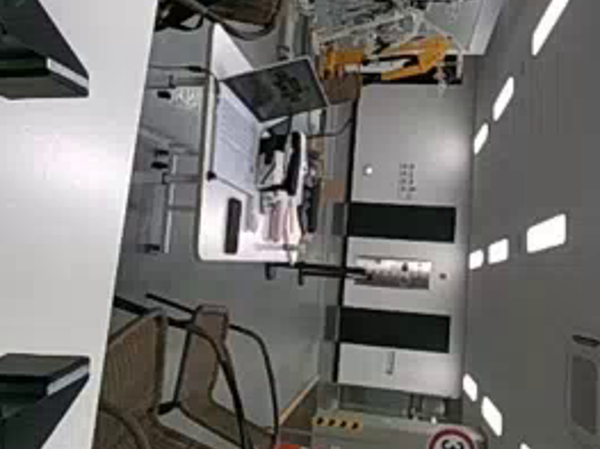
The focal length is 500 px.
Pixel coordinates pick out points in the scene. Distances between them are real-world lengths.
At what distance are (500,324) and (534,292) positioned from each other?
1.645m

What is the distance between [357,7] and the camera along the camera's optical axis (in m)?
4.829

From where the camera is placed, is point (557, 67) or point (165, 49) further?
point (557, 67)

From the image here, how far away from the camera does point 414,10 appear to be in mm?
4194

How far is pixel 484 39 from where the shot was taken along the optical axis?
7759 millimetres

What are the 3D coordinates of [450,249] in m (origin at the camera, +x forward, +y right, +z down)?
(9.769, 2.984, 0.499)

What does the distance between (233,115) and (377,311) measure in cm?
905.7

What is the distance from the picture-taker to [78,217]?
56.6cm

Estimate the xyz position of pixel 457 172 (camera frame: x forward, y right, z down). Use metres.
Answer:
(9.739, 3.113, -1.036)

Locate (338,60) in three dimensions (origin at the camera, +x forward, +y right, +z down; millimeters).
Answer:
(6448, 509, -2144)

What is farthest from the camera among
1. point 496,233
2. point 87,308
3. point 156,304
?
point 496,233

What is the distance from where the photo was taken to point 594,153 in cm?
399.0

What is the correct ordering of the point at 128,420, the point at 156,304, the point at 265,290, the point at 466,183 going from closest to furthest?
the point at 128,420, the point at 156,304, the point at 265,290, the point at 466,183

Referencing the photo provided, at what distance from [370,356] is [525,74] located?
609.3 cm

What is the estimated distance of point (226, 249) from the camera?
136.6 centimetres

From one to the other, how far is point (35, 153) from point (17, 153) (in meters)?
0.023

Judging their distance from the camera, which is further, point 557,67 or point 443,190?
point 443,190

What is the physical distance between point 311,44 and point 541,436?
15.548 feet

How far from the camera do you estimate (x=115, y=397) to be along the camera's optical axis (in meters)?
1.388

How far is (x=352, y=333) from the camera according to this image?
1006.1 cm

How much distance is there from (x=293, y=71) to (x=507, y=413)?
6116mm

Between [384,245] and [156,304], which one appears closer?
[156,304]

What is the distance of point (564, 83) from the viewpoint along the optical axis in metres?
4.831
